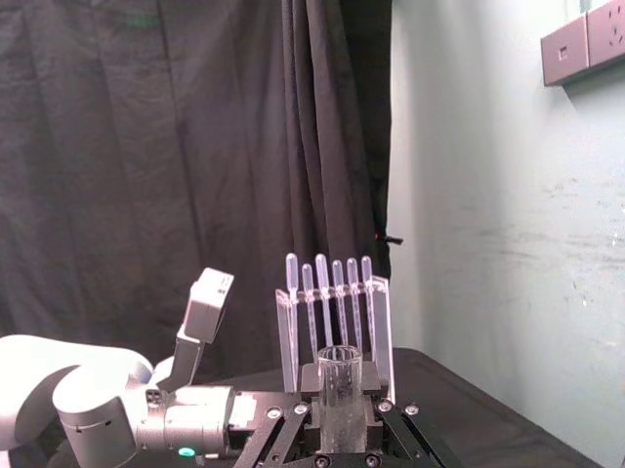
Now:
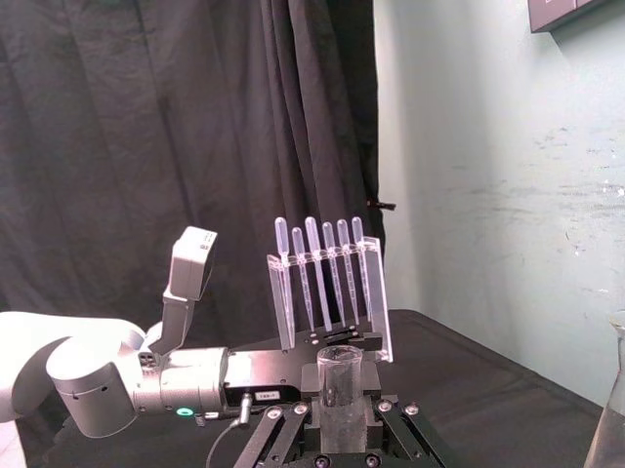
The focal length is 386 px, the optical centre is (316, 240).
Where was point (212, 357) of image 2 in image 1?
[218, 396]
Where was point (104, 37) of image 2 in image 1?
[131, 62]
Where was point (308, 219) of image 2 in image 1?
[318, 257]
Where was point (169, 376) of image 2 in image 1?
[174, 414]
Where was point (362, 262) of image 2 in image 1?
[370, 302]
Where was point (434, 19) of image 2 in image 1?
[449, 64]
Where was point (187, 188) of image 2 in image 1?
[197, 211]
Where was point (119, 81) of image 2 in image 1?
[141, 104]
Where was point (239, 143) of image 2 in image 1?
[252, 170]
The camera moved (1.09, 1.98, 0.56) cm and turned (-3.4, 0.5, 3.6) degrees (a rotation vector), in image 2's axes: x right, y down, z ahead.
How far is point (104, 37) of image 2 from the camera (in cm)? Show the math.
Same point in image 1: (131, 62)
Lens distortion: small
Corrected for the turn = (131, 62) rotated by (3.4, -0.5, -3.6) degrees = (109, 45)
Parallax in y = 45 - 37 = 8 px, too small to triangulate
Depth ≈ 103.6 cm
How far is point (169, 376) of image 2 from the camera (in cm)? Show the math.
Same point in image 1: (174, 414)
Lens distortion: small
Corrected for the turn = (174, 414) rotated by (3.4, -0.5, -3.6) degrees = (184, 396)
Parallax in y = 396 - 376 = 20 px
Pixels from centre = 396 - 240 = 156 px
Depth = (focal length * move down - pixels from centre * move ahead) / parallax = (386 * 1.98 - 156 * 0.56) / 20 = (764.28 - 87.36) / 20 = 676.92 / 20 = 33.8 cm
